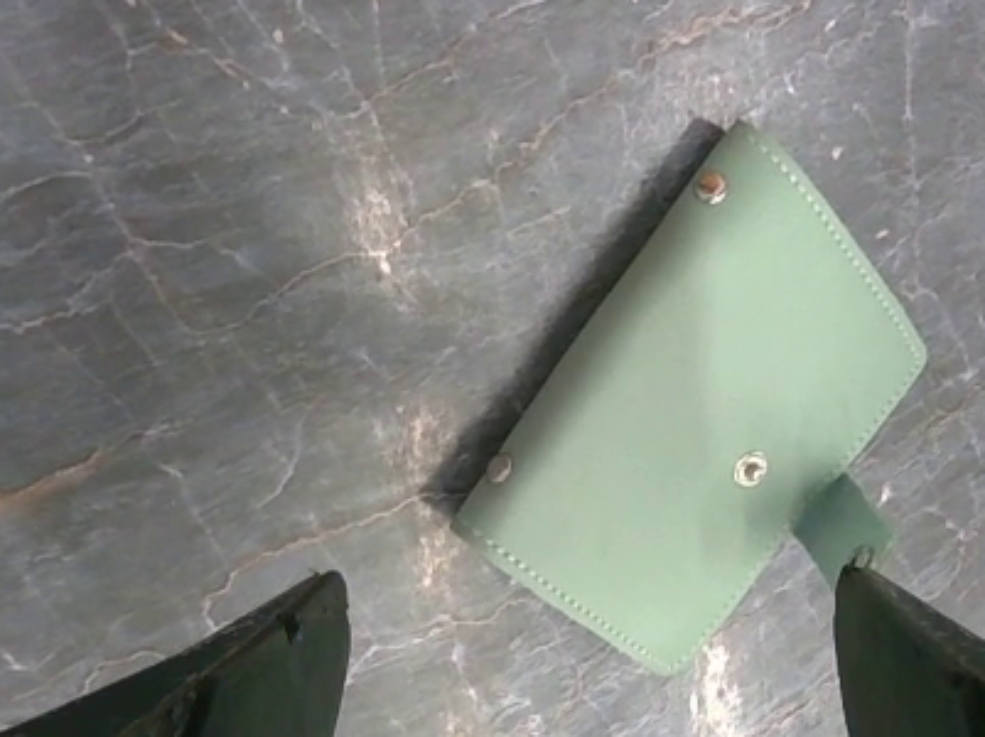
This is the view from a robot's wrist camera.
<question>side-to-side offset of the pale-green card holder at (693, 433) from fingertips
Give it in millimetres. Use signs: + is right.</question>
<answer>22</answer>
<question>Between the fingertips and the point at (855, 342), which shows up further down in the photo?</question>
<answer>The fingertips</answer>
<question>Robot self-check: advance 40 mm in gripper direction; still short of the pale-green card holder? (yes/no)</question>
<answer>Yes</answer>
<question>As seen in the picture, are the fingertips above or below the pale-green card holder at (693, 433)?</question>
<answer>Below</answer>
